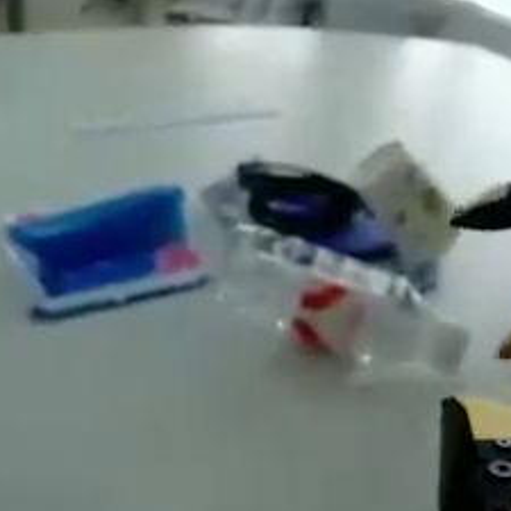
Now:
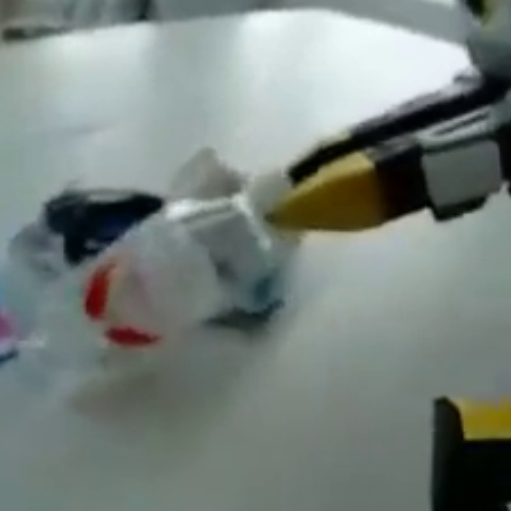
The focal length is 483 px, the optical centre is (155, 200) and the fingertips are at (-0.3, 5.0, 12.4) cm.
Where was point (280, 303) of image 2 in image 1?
[433, 286]
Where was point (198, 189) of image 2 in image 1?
[381, 177]
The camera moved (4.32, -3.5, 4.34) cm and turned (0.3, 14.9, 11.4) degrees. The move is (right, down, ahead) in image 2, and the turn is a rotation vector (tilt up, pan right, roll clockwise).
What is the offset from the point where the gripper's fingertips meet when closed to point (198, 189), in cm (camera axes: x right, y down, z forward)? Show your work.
In image 1: (381, 177)
Lens distortion: too large to triangulate
Estimated depth ≈ 31.1 cm
Right of the camera = (x − centre x) × depth ÷ focal length = (198 − 155) × 31.1 ÷ 483 = 2.8 cm
Down from the camera = (y − centre y) × depth ÷ focal length = (189 − 200) × 31.1 ÷ 483 = -0.7 cm
From the fingertips = (right, down, depth) − fingertips = (2.8, -0.7, 31.1) − (-0.3, 5.0, 12.4) = (3.1, -5.7, 18.7) cm
Would the fingertips close on that exact spot? no
